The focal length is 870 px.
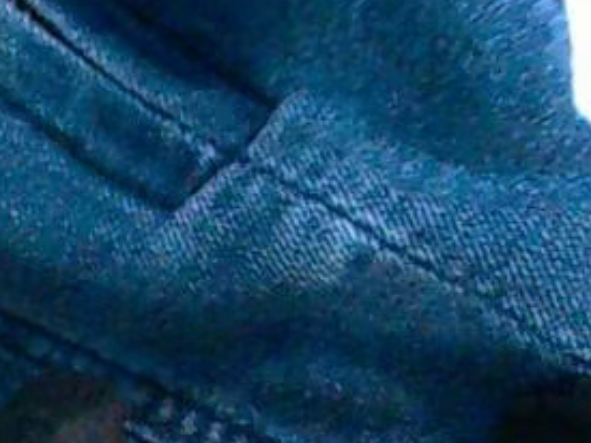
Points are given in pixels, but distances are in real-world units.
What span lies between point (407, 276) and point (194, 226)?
26 mm

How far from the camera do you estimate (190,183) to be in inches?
4.12

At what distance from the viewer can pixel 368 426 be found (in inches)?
4.14

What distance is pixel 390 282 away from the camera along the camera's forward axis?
100 mm

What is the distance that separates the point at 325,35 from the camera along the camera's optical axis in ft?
0.35

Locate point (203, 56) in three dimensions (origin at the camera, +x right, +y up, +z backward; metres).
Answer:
(-0.012, 0.021, -0.112)

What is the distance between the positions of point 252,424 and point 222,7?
0.173ft

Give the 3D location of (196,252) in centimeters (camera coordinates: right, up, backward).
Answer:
(-1.2, -0.4, -10.4)

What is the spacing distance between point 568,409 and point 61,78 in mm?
72

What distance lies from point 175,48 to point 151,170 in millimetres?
17

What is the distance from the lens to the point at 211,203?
10.2 cm

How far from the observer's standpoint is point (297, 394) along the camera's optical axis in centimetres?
10.7

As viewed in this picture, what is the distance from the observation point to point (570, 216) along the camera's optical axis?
0.10m

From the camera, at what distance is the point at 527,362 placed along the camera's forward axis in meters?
0.10

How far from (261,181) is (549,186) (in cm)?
3.4

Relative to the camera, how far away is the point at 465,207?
0.10m

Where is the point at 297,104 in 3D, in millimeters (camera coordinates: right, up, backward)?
(0, 14, -106)

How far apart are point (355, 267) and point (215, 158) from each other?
21mm
